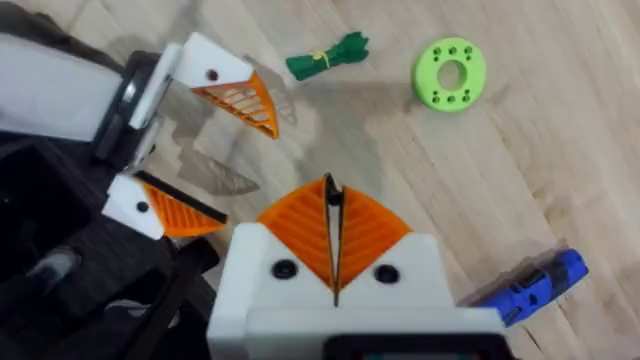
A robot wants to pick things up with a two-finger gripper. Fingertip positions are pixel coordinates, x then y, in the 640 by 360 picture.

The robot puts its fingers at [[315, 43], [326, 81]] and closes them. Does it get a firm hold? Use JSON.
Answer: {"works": true}

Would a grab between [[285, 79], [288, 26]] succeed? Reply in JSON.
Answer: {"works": false, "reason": "off_balance"}

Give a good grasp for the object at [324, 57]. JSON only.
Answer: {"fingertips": [[322, 41], [333, 77]]}

